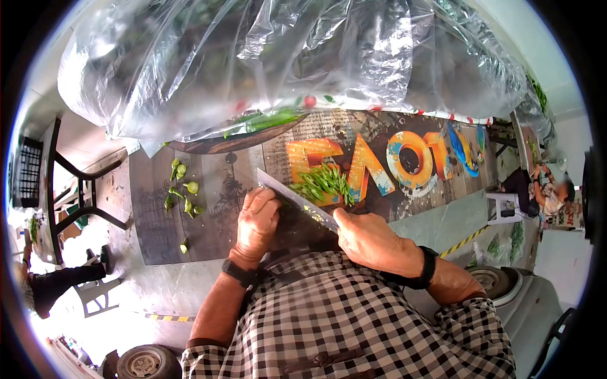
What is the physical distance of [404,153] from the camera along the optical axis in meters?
0.42

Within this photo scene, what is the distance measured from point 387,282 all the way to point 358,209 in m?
0.17

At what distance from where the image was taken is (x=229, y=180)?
361mm

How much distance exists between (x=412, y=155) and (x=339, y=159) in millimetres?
202

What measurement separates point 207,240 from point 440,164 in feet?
2.00

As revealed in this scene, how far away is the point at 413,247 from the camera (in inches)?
9.39

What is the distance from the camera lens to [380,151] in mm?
407

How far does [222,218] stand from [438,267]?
38.6 centimetres

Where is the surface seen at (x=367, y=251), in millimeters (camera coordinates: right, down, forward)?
(88, 76, 246)

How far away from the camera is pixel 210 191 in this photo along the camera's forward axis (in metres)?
0.35

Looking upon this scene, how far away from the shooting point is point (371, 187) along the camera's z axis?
0.40 metres

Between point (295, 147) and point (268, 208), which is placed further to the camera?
point (295, 147)

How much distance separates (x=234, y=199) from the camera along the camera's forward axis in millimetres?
360

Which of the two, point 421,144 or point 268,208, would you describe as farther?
point 421,144

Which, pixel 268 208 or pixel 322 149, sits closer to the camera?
pixel 268 208

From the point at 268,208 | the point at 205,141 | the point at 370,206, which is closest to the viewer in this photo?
the point at 268,208

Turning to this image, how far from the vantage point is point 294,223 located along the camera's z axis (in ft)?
1.22

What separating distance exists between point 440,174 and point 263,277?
51.9 cm

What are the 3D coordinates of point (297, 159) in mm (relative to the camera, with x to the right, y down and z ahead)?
(-11, -72, 380)

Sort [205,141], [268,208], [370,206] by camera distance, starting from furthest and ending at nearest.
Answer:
[370,206] > [205,141] > [268,208]

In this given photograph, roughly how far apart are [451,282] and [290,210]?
318 mm

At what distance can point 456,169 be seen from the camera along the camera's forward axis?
0.45 m

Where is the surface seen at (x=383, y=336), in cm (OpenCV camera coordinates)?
(8.7, 15.4, 15.6)
